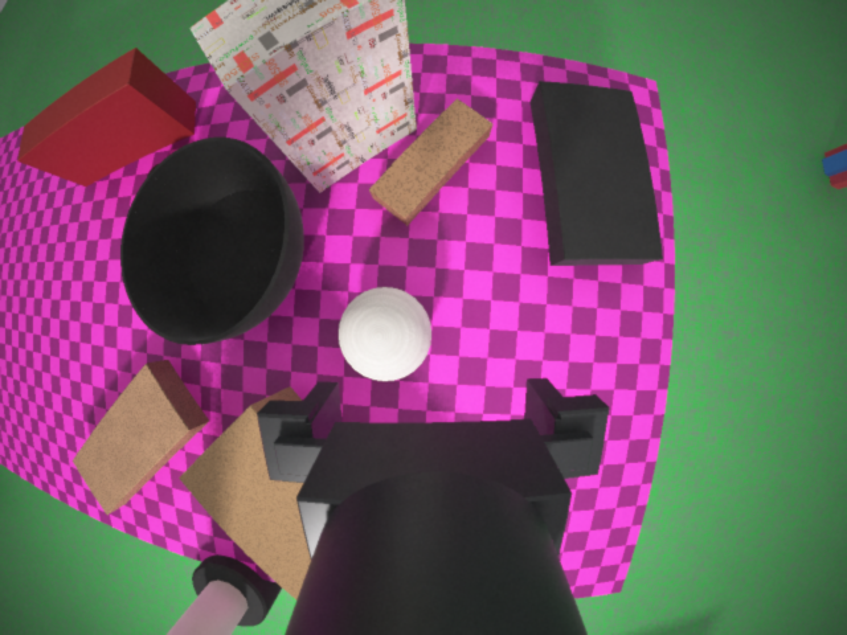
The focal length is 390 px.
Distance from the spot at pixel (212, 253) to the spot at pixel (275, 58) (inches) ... 8.4
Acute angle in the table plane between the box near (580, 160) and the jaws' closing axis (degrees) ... 88
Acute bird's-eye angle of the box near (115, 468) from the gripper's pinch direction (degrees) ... 38
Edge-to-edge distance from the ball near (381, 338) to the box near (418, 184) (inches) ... 2.1
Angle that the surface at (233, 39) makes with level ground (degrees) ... 0
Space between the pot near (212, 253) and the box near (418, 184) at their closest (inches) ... 2.2
